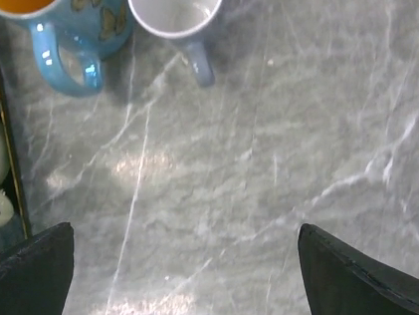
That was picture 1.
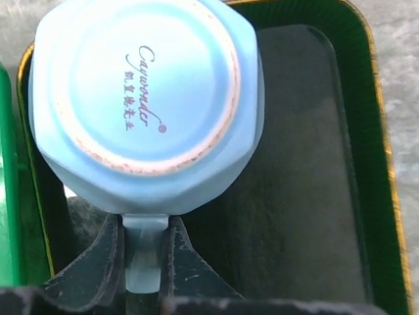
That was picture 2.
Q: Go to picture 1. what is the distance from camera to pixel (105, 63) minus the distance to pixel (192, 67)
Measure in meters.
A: Approximately 0.078 metres.
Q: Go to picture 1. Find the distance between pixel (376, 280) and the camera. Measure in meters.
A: Approximately 0.090 metres.
